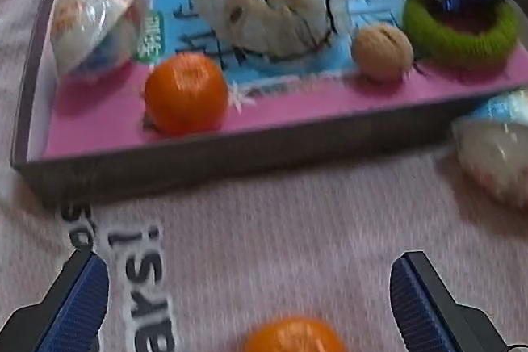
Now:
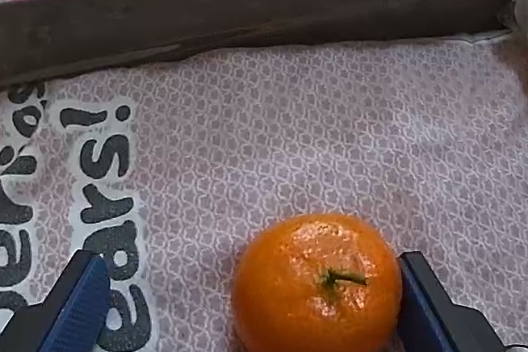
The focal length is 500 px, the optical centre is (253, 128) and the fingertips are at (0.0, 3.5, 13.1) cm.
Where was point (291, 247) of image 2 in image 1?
[275, 342]
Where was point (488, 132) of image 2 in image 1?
[422, 239]
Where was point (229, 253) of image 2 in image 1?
[234, 339]
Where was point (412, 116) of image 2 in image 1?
[364, 232]
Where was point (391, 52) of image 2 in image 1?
[353, 176]
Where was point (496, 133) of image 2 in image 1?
[429, 240]
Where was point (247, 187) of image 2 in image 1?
[245, 291]
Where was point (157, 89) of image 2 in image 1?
[178, 214]
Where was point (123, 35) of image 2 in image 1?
[150, 173]
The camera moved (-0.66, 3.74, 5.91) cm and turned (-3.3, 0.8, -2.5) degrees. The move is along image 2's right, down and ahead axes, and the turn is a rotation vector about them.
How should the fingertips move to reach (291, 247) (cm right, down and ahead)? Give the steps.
Same point in image 1: (275, 342)
Lens distortion: too large to triangulate
Depth by eye ≈ 10.2 cm
Right of the camera = (x − centre x) × depth / focal length = (291 − 253) × 10.2 / 500 = 0.8 cm
Down from the camera = (y − centre y) × depth / focal length = (247 − 128) × 10.2 / 500 = 2.4 cm
From the fingertips = (right, down, depth) − fingertips = (0.8, 2.4, 10.2) − (0.0, 3.5, 13.1) = (0.8, -1.1, -2.9) cm
Between the fingers? maybe
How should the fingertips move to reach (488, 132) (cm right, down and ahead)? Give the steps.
Same point in image 1: (422, 239)
Lens distortion: too large to triangulate
Depth by eye ≈ 14.6 cm
Right of the camera ≈ 7.4 cm
Down from the camera ≈ 0.1 cm
From the fingertips = (right, down, depth) − fingertips = (7.4, 0.1, 14.6) − (0.0, 3.5, 13.1) = (7.4, -3.4, 1.5) cm
Between the fingers? no
